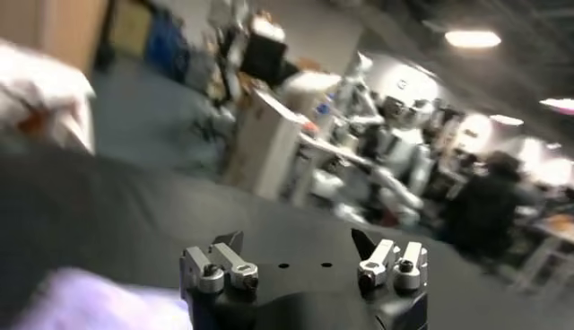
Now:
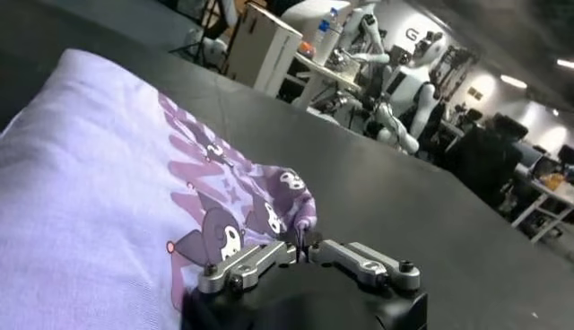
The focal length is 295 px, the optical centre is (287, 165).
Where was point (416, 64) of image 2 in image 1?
[407, 127]
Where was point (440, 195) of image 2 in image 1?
[435, 278]
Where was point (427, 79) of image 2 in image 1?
[419, 140]
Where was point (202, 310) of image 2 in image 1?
on the gripper
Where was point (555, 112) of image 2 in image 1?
[554, 145]
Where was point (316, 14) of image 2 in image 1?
[313, 90]
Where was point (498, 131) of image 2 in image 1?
[495, 178]
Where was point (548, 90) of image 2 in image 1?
[542, 126]
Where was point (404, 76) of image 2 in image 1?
[398, 139]
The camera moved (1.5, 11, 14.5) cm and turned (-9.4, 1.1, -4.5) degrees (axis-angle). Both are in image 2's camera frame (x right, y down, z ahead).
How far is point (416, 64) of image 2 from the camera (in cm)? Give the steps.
Match in image 1: (407, 127)
Lens distortion: small
With the camera's turn undone = (407, 127) rotated by (9.4, -1.1, 4.5) degrees = (409, 87)
Disparity in y = 87 - 64 = 23 px
Pixels from centre = 87 - 165 = -78 px
Depth = (focal length * move down - pixels from centre * move ahead) / disparity = (295 * 11 - (-78) * 14.5) / 23 = (3245 - (-1131)) / 23 = 4376 / 23 = 190.3 cm
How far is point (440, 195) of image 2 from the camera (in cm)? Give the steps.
Match in image 1: (435, 278)
Lens distortion: small
With the camera's turn undone = (435, 278) rotated by (9.4, -1.1, 4.5) degrees = (414, 235)
Disparity in y = 235 - 195 = 40 px
Pixels from centre = 235 - 165 = 70 px
Depth = (focal length * move down - pixels from centre * move ahead) / disparity = (295 * 11 - 70 * 14.5) / 40 = (3245 - 1015) / 40 = 2230 / 40 = 55.8 cm
